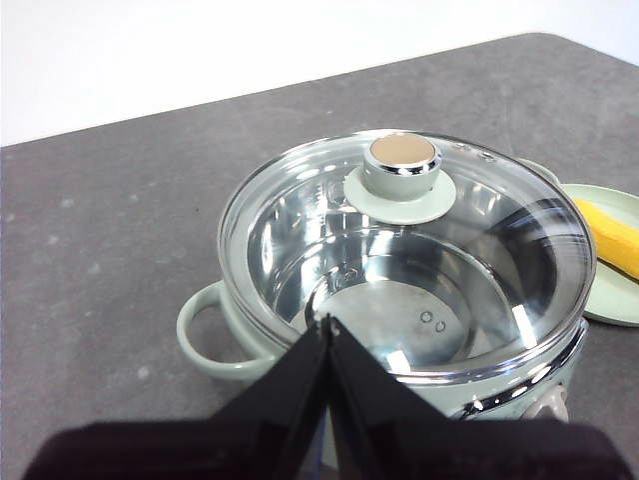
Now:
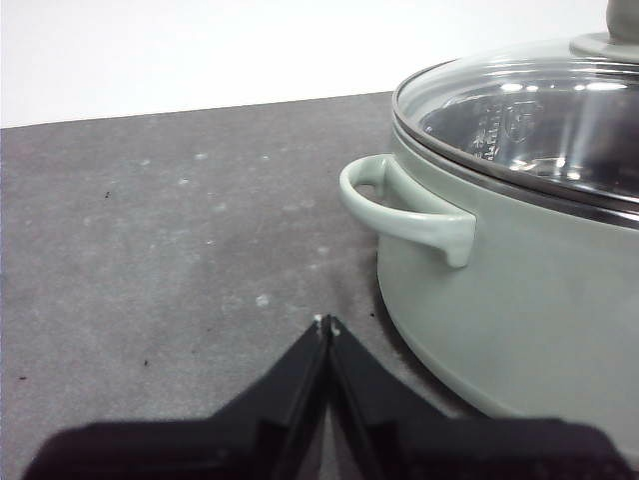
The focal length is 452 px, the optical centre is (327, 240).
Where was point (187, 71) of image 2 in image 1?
[36, 99]
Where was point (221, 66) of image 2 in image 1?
[72, 89]
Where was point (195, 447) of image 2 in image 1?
on the gripper
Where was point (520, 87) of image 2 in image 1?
[334, 168]
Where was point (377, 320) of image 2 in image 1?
hidden
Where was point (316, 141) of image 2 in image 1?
[183, 170]
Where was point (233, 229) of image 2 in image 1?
[109, 294]
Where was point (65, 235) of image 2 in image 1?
out of view
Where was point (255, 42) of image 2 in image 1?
[104, 61]
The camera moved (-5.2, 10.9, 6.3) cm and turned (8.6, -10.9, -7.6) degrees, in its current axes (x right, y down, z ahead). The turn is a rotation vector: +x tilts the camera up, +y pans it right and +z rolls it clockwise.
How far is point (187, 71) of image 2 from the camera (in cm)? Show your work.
Match in image 1: (36, 99)
Lens distortion: small
Without the rotation = (36, 99) rotated by (-8.6, 10.9, 7.6) degrees = (167, 153)
Shift in y = 153 − 71 = 82 px
Pixels from centre = 153 − 240 = -87 px
Depth = (focal length × move down − pixels from centre × move ahead) ÷ shift = (452 × 10.9 − (-87) × 6.3) ÷ 82 = (4926.8 − (-548.1)) ÷ 82 = 5474.9 ÷ 82 = 66.8 cm
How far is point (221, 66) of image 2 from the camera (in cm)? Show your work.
Match in image 1: (72, 89)
Lens distortion: small
Without the rotation = (72, 89) rotated by (-8.6, 10.9, 7.6) degrees = (198, 147)
Shift in y = 147 − 66 = 81 px
Pixels from centre = 147 − 240 = -93 px
Depth = (focal length × move down − pixels from centre × move ahead) ÷ shift = (452 × 10.9 − (-93) × 6.3) ÷ 81 = (4926.8 − (-585.9)) ÷ 81 = 5512.7 ÷ 81 = 68.1 cm
